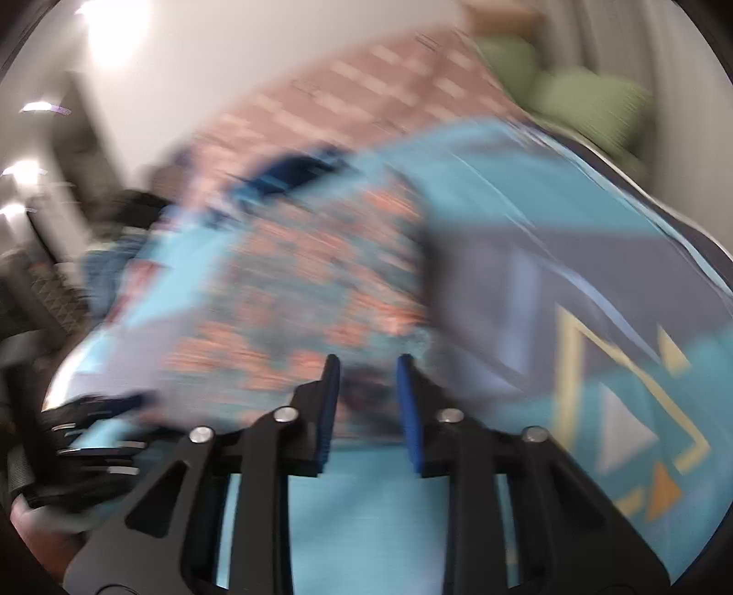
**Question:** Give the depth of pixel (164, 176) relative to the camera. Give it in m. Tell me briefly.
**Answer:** From the viewpoint of this photo, pixel (164, 176) is 1.220m away.

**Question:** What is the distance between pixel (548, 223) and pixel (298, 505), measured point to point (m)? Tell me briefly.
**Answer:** From pixel (548, 223) to pixel (298, 505) it is 0.302m.

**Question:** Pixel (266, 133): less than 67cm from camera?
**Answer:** no

